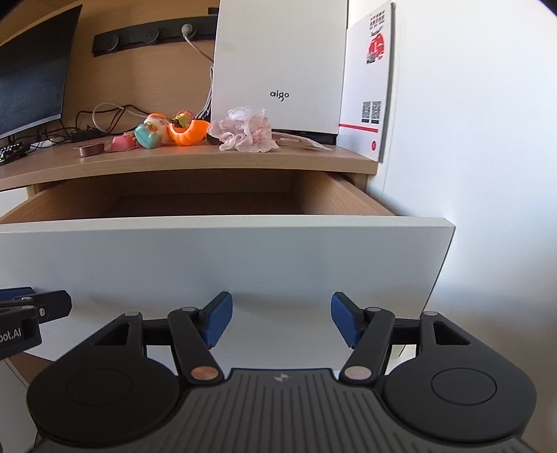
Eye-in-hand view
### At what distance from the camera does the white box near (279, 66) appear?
34.5 cm

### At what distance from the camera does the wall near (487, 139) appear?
13.7 cm

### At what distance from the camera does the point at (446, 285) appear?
19.3 cm

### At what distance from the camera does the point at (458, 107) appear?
15.9 cm

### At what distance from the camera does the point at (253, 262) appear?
13.0 cm

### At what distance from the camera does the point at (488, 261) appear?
14.9 cm

